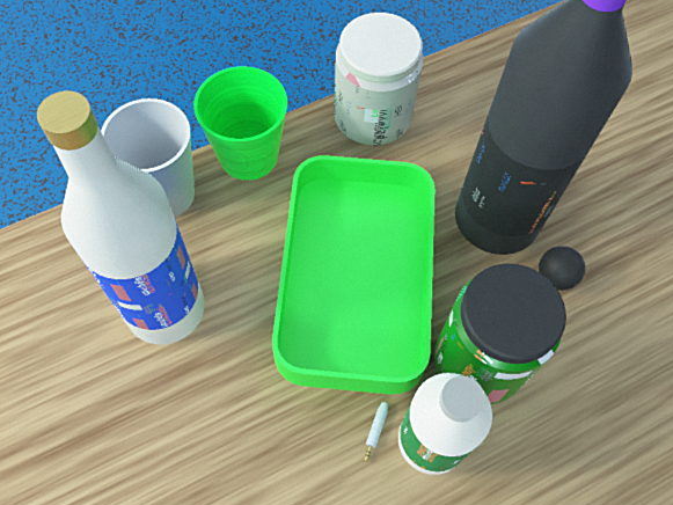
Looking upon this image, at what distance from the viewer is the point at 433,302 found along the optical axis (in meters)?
0.682

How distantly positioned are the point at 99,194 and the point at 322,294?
27.7 centimetres

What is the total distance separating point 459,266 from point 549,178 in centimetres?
15.0

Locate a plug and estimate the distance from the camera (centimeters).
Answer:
(377, 429), 61.8 centimeters

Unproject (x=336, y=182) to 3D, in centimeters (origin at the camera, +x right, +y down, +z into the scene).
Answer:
(0.0, -7.3, 73.6)

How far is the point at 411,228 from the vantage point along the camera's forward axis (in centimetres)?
71.4

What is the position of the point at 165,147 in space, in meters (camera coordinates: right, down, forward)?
(-0.172, -0.105, 0.703)

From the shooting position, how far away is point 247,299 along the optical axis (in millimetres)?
678

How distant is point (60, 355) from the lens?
2.129 feet

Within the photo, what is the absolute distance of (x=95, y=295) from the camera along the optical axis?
676mm

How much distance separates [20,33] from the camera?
5.808ft

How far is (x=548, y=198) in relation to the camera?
2.013 feet

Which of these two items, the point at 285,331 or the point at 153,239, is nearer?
the point at 153,239

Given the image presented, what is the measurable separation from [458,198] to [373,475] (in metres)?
0.289

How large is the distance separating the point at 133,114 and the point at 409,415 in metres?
0.372

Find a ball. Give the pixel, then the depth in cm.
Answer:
[563, 266], 65.7 cm

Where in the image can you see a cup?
[155, 144]

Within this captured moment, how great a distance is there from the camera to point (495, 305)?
54.2 cm
